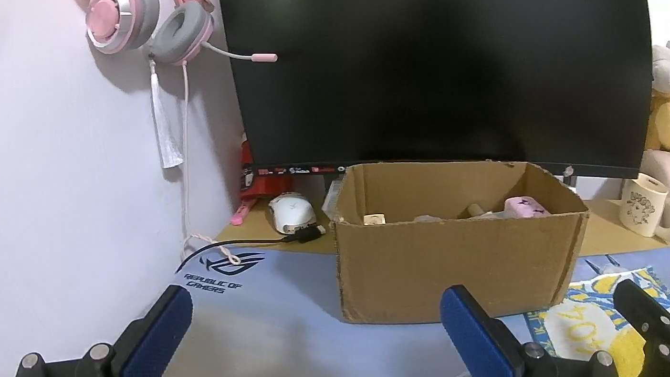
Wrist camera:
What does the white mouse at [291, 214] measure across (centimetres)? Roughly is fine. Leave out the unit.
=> 6
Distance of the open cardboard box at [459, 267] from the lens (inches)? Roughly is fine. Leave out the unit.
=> 8
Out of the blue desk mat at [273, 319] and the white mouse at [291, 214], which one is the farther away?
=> white mouse
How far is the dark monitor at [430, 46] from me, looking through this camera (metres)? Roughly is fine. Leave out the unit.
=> 0.27
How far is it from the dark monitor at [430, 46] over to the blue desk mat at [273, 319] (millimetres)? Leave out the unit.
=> 328
